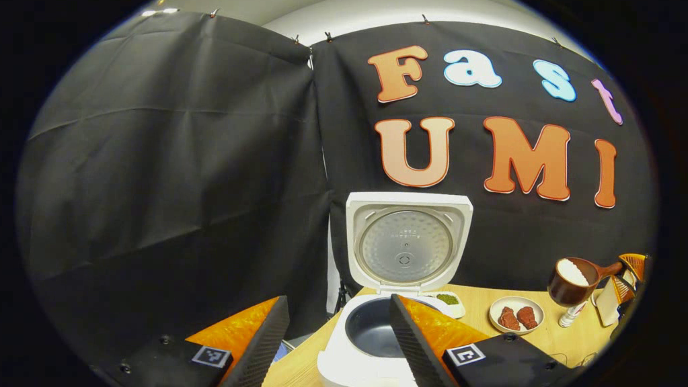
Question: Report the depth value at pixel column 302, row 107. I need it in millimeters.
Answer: 899 millimeters

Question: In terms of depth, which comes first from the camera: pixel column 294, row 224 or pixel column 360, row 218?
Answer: Pixel column 360, row 218

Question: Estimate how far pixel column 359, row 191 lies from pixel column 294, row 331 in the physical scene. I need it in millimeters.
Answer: 991 millimeters

